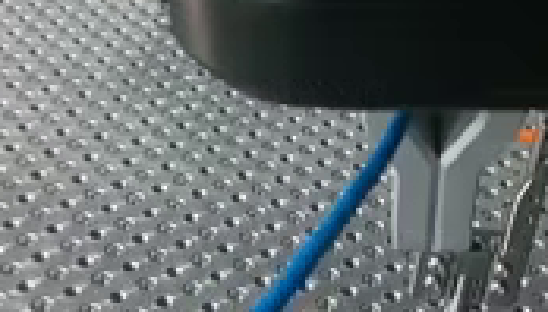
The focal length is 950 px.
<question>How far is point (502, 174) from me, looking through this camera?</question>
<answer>514 millimeters.</answer>
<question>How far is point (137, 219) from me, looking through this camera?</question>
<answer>467 millimeters.</answer>
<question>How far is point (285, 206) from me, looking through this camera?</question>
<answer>481 millimeters.</answer>
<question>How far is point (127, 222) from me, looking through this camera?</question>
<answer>467 millimeters.</answer>
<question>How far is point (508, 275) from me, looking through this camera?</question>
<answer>274 millimeters.</answer>
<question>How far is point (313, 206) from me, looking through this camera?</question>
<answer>484 millimeters.</answer>
